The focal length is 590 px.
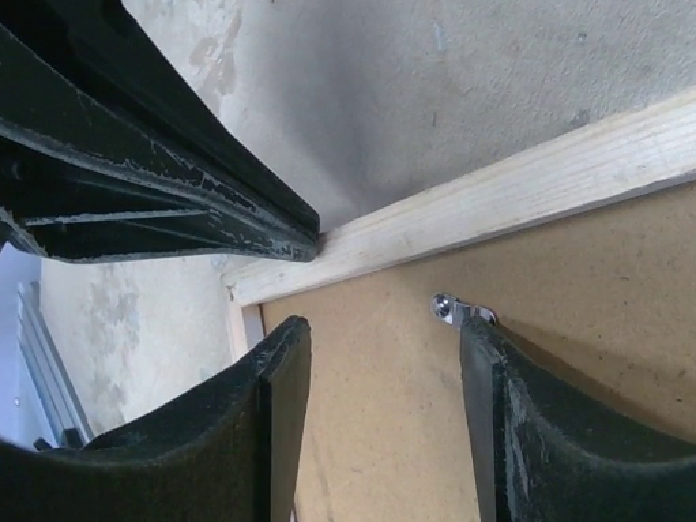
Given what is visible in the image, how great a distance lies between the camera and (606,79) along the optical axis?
0.422 feet

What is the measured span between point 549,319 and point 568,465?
8.0cm

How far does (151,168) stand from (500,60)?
92mm

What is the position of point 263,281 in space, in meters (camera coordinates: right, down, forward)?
(-0.030, 0.007, 0.217)

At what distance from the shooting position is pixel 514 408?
0.087 m

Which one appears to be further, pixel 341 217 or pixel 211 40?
pixel 211 40

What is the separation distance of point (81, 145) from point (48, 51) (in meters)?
0.022

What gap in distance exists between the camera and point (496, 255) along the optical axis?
145 millimetres

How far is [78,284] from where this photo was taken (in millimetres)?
486

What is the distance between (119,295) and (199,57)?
191mm

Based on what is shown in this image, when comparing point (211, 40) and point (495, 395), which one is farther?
point (211, 40)

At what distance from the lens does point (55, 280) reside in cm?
55.2

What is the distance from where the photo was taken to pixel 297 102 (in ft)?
0.738

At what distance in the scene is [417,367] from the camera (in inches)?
6.67

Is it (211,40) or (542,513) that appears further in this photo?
(211,40)

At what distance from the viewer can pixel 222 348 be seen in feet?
0.959

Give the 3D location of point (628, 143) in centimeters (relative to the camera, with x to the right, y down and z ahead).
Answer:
(5.3, -2.2, 10.7)

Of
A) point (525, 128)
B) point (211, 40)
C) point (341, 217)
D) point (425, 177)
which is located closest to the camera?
point (525, 128)

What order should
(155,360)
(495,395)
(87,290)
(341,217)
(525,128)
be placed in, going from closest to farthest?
(495,395), (525,128), (341,217), (155,360), (87,290)

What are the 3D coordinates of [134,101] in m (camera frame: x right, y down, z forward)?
(-0.051, -0.038, 0.145)

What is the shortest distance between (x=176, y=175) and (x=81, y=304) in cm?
38.1

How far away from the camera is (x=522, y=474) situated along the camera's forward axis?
0.080 metres

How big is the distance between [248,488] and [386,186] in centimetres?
12.2
